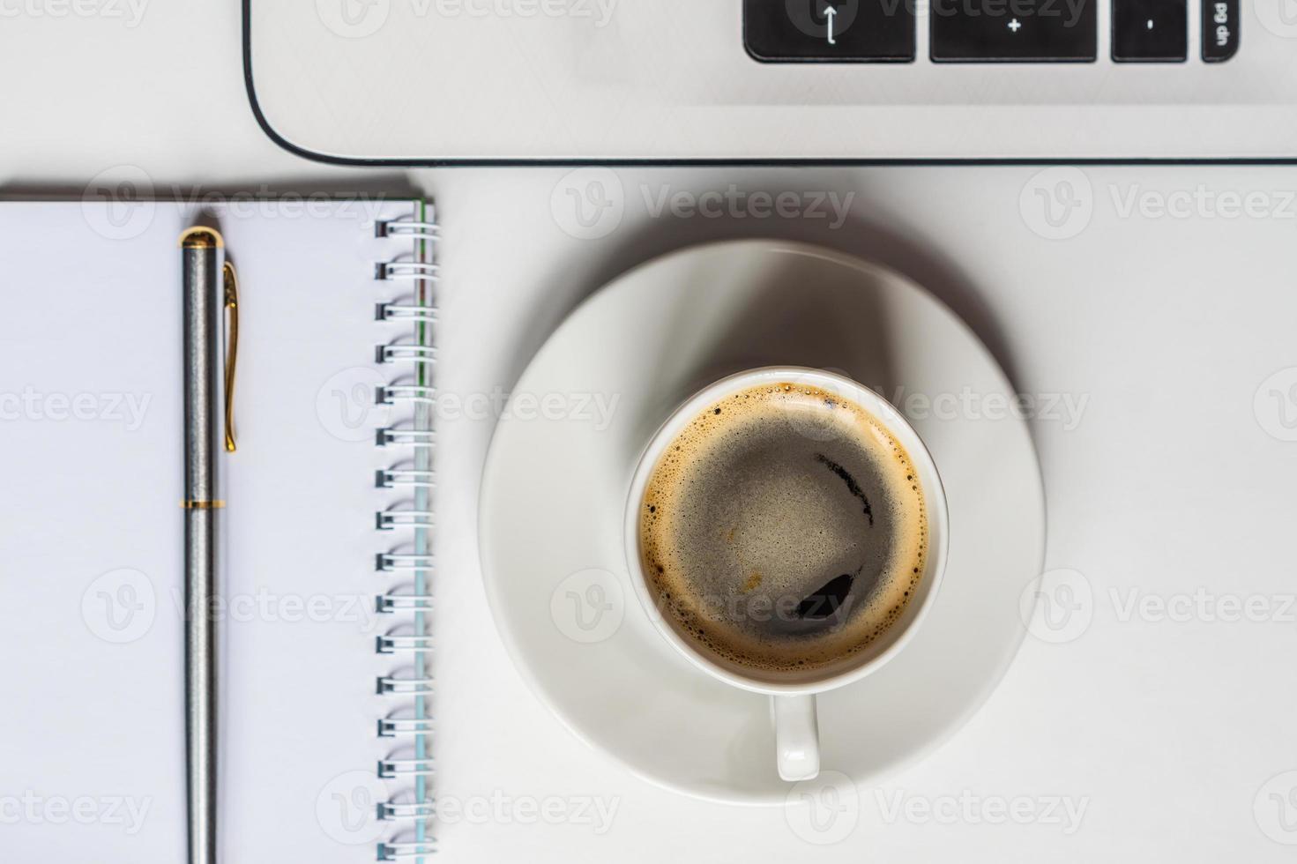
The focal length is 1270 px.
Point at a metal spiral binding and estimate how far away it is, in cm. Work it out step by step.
Location: (410, 540)
Edges: (405, 856), (410, 223)
Span in the image = sqrt((410 - 405)^2 + (856 - 223)^2) = 633 px
True span ≈ 13.7 cm
Distance = focal length * true span / span in the image = 1270 * 13.7 / 633 = 27.5 cm
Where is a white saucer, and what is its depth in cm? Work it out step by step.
Location: (592, 479)
Edges: (492, 603), (1010, 413)
Span in the image = sqrt((1010 - 492)^2 + (603 - 413)^2) = 552 px
True span ≈ 11.4 cm
Distance = focal length * true span / span in the image = 1270 * 11.4 / 552 = 26.2 cm
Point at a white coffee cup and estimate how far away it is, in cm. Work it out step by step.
Location: (853, 666)
Edges: (787, 366), (807, 778)
Span in the image = sqrt((807 - 787)^2 + (778 - 366)^2) = 412 px
True span ≈ 7.8 cm
Distance = focal length * true span / span in the image = 1270 * 7.8 / 412 = 24.0 cm
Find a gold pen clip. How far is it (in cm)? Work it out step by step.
Location: (231, 351)
Edges: (230, 451), (231, 264)
Span in the image = sqrt((231 - 230)^2 + (451 - 264)^2) = 187 px
True span ≈ 4.0 cm
Distance = focal length * true span / span in the image = 1270 * 4.0 / 187 = 27.2 cm
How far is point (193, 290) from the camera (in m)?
0.267
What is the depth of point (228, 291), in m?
0.269
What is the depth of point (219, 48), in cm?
27.3
